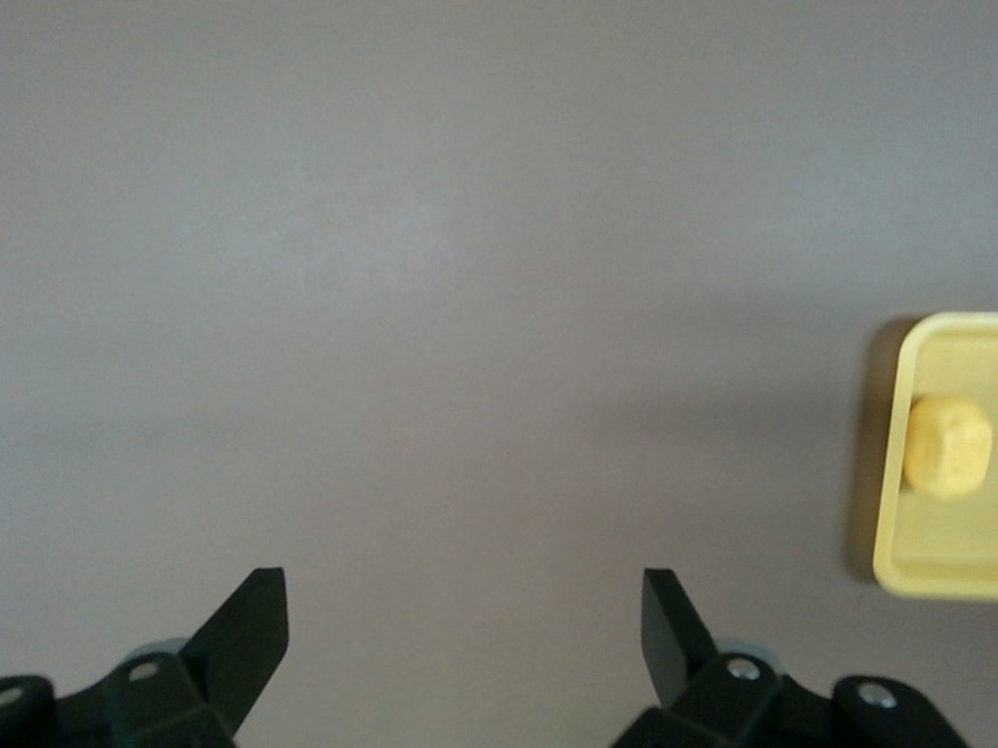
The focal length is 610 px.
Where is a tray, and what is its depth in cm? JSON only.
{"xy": [892, 469], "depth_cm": 54.8}
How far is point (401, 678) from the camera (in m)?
0.645
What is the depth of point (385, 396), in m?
0.592
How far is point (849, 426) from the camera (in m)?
0.561
